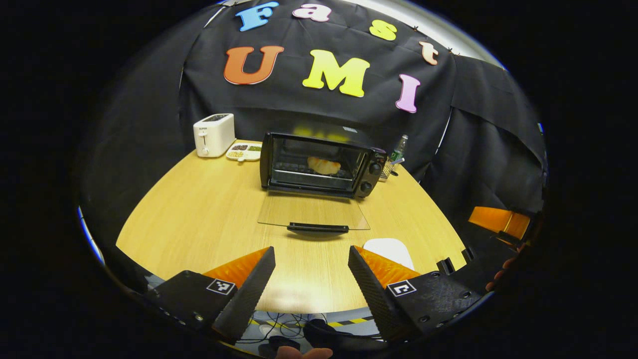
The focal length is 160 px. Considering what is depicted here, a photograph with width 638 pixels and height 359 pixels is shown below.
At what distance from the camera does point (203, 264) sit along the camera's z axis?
208 mm

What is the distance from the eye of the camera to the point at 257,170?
20.19 inches

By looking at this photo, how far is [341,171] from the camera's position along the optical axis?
467 mm

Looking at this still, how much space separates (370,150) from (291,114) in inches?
20.19

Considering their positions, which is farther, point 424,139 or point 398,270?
point 424,139

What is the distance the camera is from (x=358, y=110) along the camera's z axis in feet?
2.439

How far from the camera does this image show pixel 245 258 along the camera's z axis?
0.111 metres

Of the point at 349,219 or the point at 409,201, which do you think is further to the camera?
the point at 409,201

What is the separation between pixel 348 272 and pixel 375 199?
307mm

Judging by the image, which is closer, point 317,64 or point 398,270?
point 398,270

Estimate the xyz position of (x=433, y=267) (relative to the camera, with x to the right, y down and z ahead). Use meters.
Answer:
(0.313, 0.259, 0.283)

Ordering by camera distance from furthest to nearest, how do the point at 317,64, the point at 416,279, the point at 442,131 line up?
the point at 442,131 → the point at 317,64 → the point at 416,279

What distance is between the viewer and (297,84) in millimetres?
634

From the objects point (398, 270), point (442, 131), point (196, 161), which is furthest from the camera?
point (442, 131)

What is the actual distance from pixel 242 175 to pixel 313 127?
0.280m

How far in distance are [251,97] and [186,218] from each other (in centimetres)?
67.3

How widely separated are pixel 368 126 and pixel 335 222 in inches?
25.88

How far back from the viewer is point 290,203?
418 mm

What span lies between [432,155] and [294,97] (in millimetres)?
1017

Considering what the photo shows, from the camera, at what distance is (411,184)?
0.660 m

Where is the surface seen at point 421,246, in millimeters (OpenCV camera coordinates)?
(300, 207, 351)

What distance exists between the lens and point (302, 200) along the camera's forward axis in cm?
43.7

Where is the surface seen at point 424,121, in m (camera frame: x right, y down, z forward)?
(0.696, -0.450, 0.789)
